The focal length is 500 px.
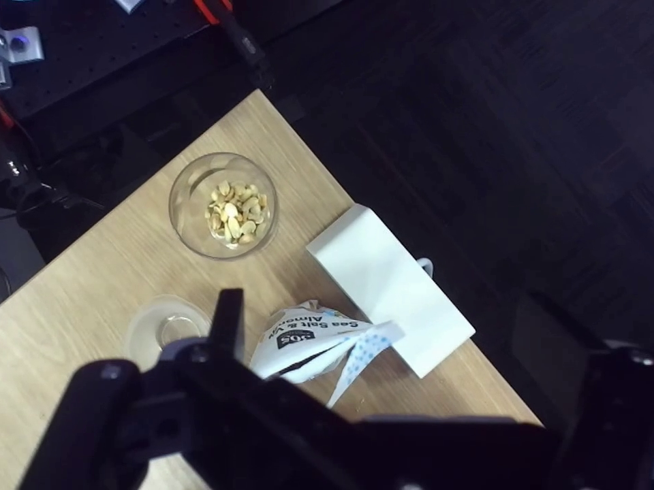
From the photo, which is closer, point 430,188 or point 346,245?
point 346,245

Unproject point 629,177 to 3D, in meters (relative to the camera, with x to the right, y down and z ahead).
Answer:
(0.832, -0.186, 1.450)

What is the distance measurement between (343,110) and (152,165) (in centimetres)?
85.9

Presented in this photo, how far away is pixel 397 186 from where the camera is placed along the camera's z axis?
1.377 meters

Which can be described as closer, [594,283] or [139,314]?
[139,314]

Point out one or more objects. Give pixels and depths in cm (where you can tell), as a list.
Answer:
- clear plastic cup [164,326]
- white box [392,290]: 51.5 cm

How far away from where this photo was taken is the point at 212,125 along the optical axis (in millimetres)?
574

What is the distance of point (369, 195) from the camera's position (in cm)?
136.7

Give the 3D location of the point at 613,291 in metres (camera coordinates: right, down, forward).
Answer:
(0.788, 0.129, 1.444)

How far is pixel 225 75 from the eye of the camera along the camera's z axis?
54.0 cm

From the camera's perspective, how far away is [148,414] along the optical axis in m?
0.106

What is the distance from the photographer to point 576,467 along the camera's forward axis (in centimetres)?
7.6

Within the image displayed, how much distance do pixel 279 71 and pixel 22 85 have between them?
902mm

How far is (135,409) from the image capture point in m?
0.099

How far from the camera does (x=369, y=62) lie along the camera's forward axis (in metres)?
1.368

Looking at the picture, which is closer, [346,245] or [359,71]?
[346,245]

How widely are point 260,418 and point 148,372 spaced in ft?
0.136

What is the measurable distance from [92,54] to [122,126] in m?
0.077
